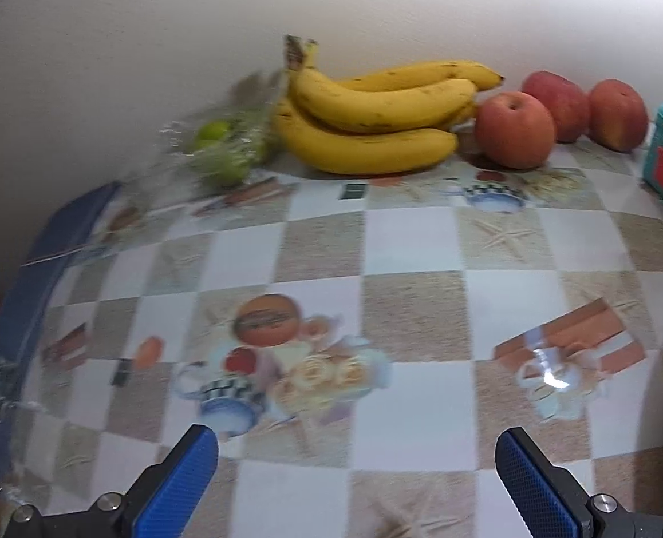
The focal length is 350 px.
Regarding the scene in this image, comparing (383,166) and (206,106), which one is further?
(206,106)

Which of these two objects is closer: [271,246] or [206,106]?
[271,246]

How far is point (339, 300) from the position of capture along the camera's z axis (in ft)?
0.75

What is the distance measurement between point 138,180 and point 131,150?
17.7 centimetres

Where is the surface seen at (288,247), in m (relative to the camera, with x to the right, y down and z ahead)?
(-0.033, -0.017, 0.270)

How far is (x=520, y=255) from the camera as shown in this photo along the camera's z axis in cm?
21.5

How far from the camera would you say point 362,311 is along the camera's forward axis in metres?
0.22

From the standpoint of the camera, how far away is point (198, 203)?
1.165ft

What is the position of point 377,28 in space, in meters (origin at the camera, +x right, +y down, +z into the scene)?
(0.044, -0.272, 0.323)

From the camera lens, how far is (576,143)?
288mm

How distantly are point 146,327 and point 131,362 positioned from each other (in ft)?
0.10

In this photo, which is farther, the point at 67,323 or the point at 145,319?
the point at 67,323

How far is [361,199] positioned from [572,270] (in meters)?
0.17

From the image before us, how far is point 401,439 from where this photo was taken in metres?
0.17

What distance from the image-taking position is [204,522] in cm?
15.6

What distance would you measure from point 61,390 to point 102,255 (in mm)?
164

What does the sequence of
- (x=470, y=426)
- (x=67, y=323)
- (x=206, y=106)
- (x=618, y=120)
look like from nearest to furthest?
(x=470, y=426) → (x=618, y=120) → (x=67, y=323) → (x=206, y=106)

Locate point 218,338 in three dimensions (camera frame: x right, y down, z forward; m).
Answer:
(-0.080, 0.047, 0.237)

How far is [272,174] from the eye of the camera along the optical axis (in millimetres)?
352

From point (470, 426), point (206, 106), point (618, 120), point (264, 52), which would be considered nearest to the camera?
point (470, 426)

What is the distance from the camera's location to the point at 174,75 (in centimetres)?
38.7

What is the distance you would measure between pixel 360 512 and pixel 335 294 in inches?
5.38

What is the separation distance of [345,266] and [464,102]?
0.580ft
